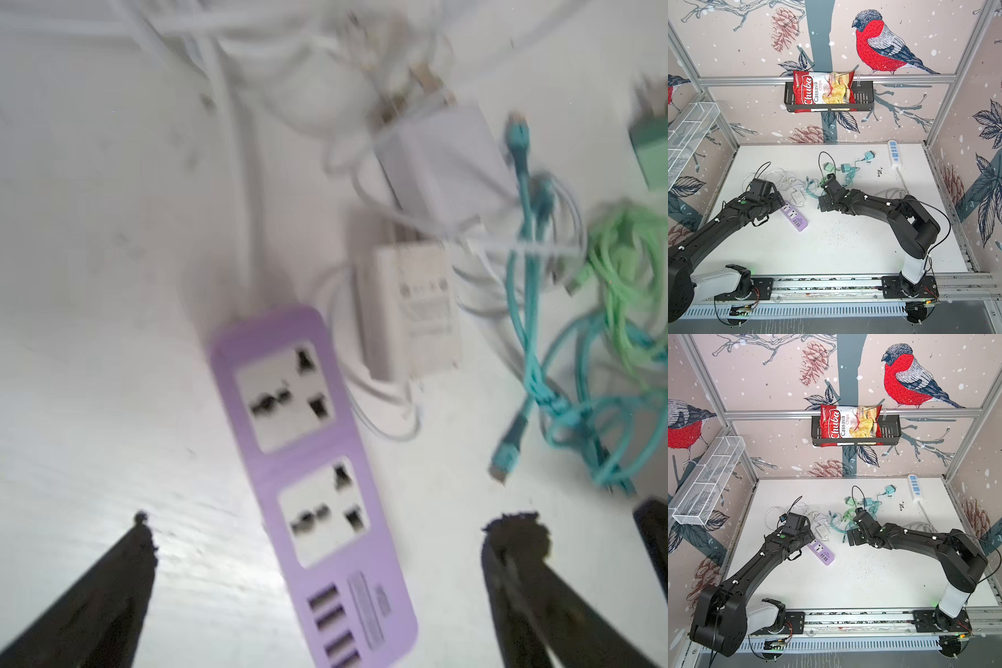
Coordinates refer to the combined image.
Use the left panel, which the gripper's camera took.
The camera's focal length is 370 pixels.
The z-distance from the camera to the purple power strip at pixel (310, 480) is 0.157 metres.
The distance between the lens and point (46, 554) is 0.148 metres.
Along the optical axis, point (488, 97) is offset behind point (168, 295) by 0.061 metres.
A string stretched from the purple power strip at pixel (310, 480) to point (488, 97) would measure 0.221 metres.
